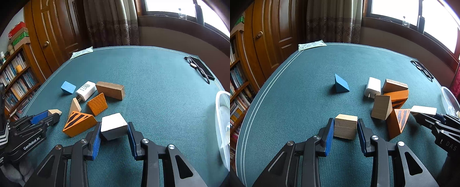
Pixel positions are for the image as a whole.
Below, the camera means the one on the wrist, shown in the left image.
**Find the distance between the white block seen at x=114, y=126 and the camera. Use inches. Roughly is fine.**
4in

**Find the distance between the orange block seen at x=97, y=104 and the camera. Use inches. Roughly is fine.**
6in

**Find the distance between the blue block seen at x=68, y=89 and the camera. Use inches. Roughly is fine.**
8in

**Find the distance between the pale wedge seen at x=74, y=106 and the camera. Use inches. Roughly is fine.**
6in

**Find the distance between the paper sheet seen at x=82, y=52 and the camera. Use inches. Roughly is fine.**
18in

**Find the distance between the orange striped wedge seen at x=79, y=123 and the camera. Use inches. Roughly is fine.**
5in

